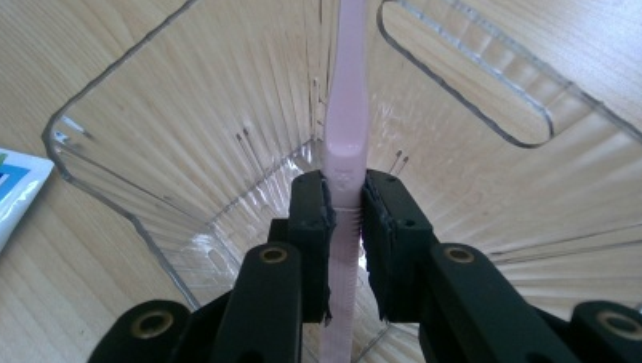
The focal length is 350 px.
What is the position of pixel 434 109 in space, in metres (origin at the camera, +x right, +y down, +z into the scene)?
(0.065, -0.041, 0.201)

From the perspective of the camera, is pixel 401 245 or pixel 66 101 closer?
pixel 401 245

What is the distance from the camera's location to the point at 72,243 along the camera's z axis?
17.4 cm

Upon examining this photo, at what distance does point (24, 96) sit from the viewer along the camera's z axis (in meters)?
0.203

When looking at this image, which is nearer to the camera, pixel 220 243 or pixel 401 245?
pixel 401 245

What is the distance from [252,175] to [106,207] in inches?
3.11

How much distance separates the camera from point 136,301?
16.5 cm

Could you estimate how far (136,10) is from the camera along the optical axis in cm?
22.5

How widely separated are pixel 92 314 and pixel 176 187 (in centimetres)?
7.2

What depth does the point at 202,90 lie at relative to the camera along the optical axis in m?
0.204

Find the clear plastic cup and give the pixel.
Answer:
[173, 131]

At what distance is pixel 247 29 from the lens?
0.717 ft

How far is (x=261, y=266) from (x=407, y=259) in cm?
3.2

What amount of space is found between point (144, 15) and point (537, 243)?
26.8cm

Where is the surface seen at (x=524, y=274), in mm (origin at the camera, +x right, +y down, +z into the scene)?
(98, 45, 170)

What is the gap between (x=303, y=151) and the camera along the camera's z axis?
192 mm

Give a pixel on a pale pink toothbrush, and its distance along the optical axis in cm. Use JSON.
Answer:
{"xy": [343, 139], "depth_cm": 9.6}

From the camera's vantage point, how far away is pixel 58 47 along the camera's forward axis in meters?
0.215
